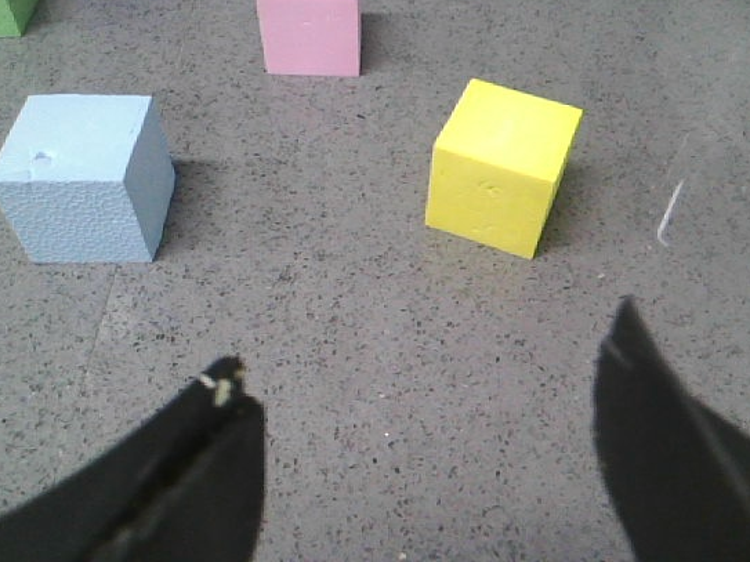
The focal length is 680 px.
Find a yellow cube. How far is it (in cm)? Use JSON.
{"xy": [502, 147], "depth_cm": 33.1}
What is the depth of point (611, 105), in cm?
45.4
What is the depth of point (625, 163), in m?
0.42
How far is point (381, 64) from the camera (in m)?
0.47
